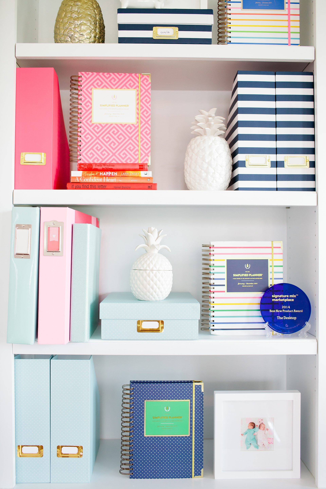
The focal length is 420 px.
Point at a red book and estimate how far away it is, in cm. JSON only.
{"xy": [112, 187], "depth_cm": 104.0}
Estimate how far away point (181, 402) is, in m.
1.053
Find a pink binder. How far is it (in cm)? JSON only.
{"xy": [56, 272], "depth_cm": 96.1}
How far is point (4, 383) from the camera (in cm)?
99.5
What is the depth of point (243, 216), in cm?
125.2
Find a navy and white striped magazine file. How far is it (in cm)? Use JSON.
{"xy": [295, 131], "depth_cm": 105.2}
